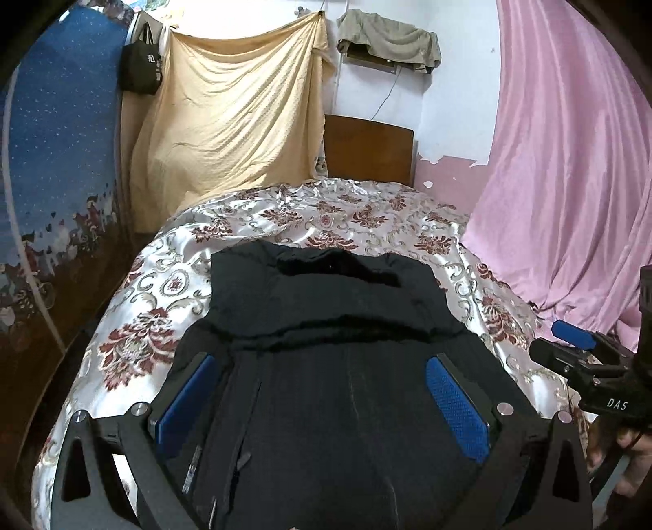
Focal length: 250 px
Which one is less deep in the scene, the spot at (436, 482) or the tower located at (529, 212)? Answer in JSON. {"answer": null}
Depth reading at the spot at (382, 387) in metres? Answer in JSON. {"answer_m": 0.319}
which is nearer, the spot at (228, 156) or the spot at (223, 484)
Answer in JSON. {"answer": "spot at (223, 484)"}
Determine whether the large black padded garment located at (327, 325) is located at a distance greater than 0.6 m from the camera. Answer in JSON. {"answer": false}
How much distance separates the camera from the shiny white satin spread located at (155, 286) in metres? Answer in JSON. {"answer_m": 0.441}
